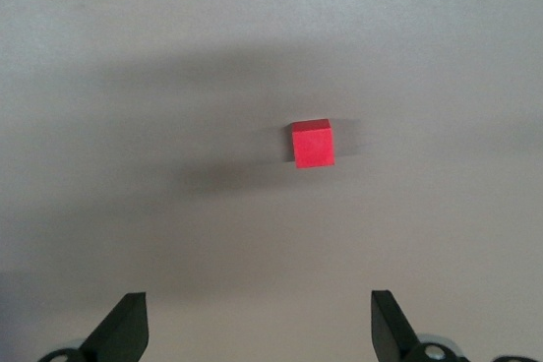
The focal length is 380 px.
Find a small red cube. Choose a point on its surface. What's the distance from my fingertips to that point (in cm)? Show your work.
Where the fingertips would meet: pixel (259, 298), depth: about 16.4 cm
Small red cube: pixel (314, 149), depth: about 34.3 cm
Forward = object depth - fingertip depth = 34.3 - 16.4 = 17.9 cm
Right of the fingertips: about 3.7 cm
Down from the fingertips: about -7.0 cm
Total distance = sqrt(forward^2 + right^2 + down^2) = sqrt(17.9^2 + 3.7^2 + (-7.0)^2) = 19.6 cm
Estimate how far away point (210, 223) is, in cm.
40.6
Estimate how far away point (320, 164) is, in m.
0.346
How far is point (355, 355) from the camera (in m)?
0.464
